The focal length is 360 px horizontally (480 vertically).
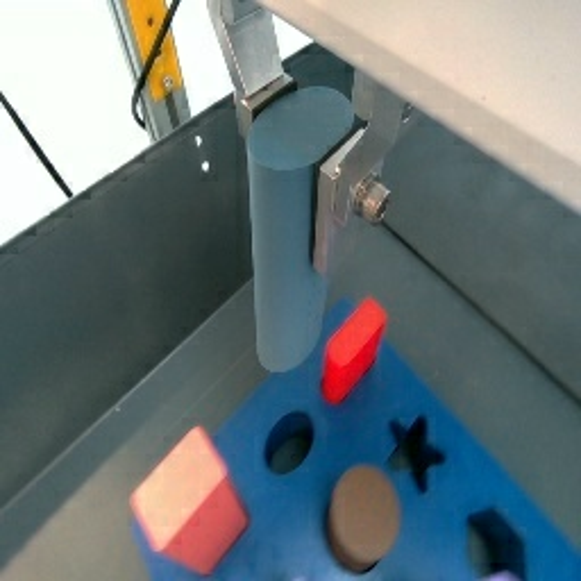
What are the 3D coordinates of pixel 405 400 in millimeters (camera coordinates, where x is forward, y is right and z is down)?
(293, 100, 69)

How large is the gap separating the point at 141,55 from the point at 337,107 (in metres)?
0.247

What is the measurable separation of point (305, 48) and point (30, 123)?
256 millimetres

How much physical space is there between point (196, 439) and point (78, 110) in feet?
0.884

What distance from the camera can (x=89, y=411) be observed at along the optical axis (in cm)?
33.3

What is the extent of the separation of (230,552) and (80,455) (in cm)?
17.3

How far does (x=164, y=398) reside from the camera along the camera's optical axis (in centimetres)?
35.0

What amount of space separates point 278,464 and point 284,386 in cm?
5.3

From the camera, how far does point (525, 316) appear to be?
35.6 centimetres

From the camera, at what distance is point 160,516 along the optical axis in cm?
16.6

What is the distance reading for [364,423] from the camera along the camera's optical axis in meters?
0.285

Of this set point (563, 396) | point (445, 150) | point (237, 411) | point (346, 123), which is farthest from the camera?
point (445, 150)

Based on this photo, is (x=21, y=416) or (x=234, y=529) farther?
(x=21, y=416)

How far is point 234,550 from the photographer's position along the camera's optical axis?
248 mm

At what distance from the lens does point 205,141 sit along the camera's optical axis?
1.062 feet

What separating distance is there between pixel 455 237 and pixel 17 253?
16.15 inches

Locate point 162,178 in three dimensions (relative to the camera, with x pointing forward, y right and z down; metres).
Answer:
(0.308, -0.106, -0.074)

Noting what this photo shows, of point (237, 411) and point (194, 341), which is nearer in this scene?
point (237, 411)

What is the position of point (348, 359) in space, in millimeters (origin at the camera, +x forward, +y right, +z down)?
(254, 46, 37)

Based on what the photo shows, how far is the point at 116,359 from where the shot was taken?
33.5 cm

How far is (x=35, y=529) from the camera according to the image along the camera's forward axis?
0.300 meters

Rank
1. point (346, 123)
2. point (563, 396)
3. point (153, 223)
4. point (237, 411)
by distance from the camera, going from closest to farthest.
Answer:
point (346, 123) → point (237, 411) → point (153, 223) → point (563, 396)

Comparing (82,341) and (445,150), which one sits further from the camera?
(445,150)
